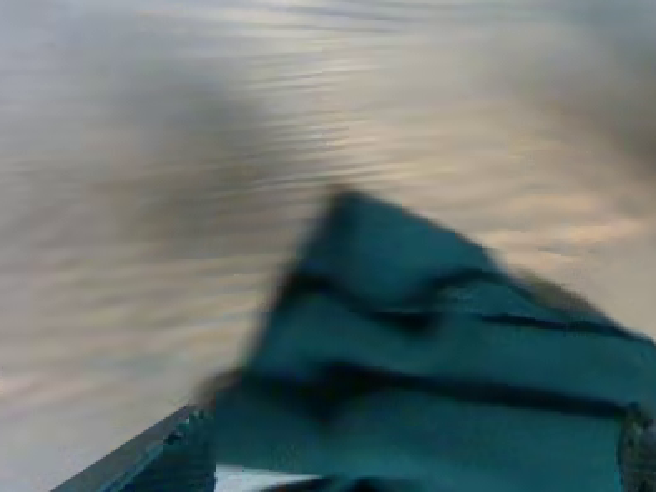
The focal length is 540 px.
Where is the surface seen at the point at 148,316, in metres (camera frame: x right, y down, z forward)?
(-0.090, 0.036, 0.292)

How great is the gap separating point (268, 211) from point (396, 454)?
154 mm

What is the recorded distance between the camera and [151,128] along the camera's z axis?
325mm

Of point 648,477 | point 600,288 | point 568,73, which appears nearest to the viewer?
point 648,477

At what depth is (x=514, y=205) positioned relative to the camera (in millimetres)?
355

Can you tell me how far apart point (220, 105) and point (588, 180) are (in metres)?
0.261

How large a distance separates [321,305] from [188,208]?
0.095m

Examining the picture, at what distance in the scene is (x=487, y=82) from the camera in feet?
1.262

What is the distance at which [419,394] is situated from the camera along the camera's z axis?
0.248m

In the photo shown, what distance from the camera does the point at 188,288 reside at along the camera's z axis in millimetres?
299

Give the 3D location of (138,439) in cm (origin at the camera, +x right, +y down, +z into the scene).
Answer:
(-2.7, 2.8, 8.4)

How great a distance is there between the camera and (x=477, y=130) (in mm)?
368

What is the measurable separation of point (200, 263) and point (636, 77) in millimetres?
377

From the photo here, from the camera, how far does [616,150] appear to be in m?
0.388

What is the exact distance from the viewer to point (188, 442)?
0.314ft

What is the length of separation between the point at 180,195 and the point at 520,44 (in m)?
0.280

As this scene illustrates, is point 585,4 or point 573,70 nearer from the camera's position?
point 573,70

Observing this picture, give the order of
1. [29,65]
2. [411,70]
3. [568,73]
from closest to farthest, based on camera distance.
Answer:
[29,65], [411,70], [568,73]

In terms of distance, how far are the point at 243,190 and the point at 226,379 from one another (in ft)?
0.351

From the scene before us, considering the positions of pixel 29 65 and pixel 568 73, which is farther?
pixel 568 73

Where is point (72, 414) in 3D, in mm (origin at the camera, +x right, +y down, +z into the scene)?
(-118, 79, 271)

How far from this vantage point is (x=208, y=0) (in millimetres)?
360

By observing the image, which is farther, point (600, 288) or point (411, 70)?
point (411, 70)
